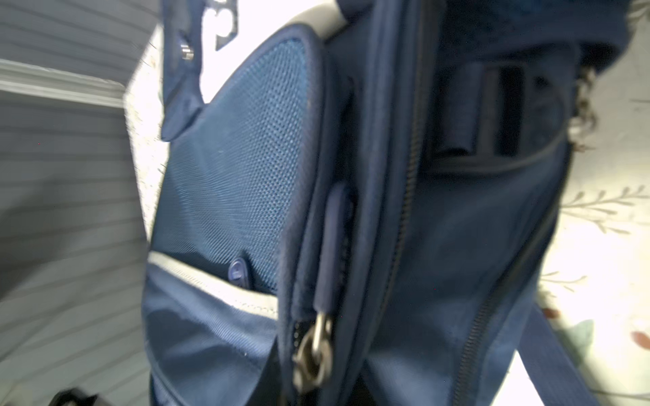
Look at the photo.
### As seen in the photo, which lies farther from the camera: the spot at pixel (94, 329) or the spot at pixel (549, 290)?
It would be the spot at pixel (94, 329).

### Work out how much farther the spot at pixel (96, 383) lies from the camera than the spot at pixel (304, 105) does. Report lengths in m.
The gap is 0.494 metres.

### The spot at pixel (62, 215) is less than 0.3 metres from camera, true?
No

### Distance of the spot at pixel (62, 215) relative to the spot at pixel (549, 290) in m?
The distance is about 0.855 metres.

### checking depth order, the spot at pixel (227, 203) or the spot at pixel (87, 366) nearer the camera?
Closer: the spot at pixel (227, 203)

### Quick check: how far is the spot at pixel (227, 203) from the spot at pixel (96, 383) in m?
roughly 0.785 metres

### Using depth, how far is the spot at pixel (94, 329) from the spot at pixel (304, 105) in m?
Around 0.812 metres, point to point.

